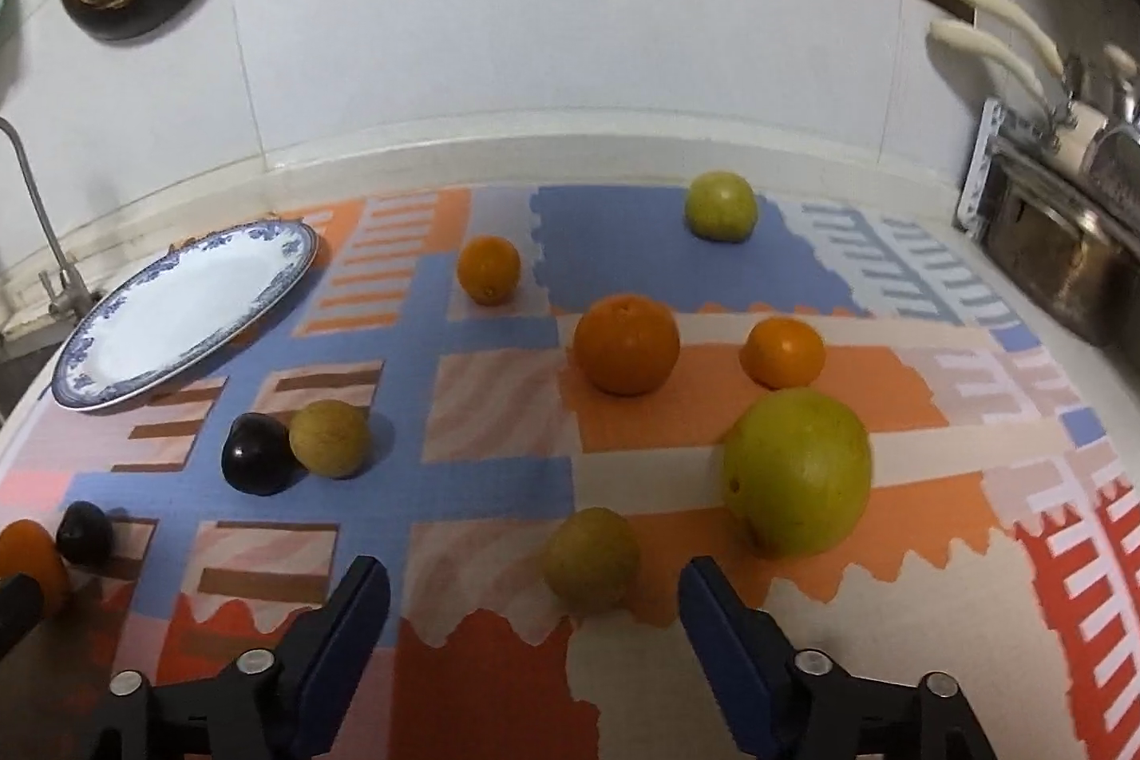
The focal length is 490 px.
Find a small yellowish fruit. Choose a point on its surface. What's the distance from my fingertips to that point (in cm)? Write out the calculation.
Where the fingertips would meet: at (537, 563), depth ≈ 12.9 cm
Small yellowish fruit: at (592, 558), depth ≈ 12.0 cm
Ahead = object depth - fingertip depth = 12.0 - 12.9 = -0.9 cm
Right of the fingertips ≈ 1.4 cm
Down from the fingertips ≈ -0.4 cm
Straight-line distance = sqrt(ahead^2 + right^2 + down^2) = sqrt((-0.9)^2 + 1.4^2 + (-0.4)^2) = 1.7 cm
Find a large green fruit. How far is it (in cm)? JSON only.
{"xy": [798, 474], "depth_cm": 11.2}
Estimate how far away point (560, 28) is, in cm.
28.6
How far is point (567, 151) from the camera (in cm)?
35.2
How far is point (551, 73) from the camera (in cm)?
31.5
